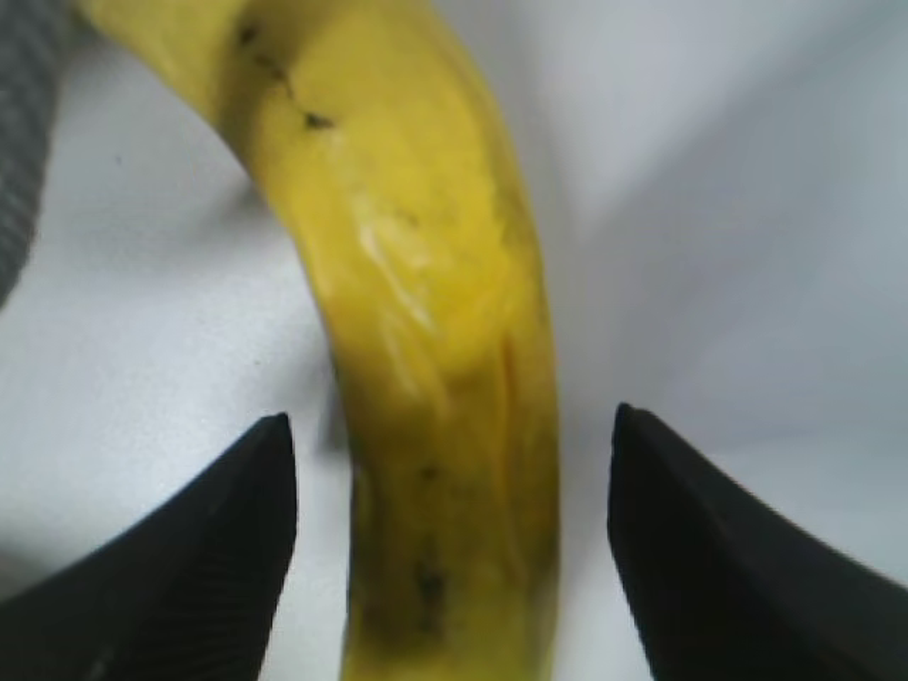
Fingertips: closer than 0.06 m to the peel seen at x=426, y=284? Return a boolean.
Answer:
True
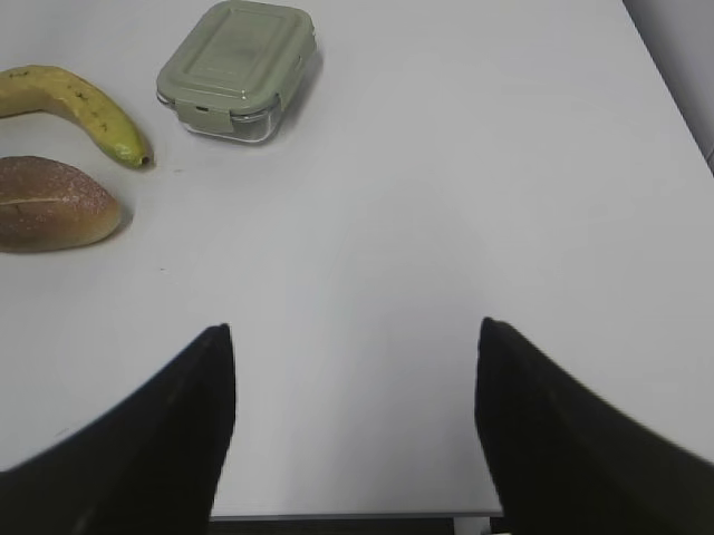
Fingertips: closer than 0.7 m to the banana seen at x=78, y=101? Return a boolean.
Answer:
True
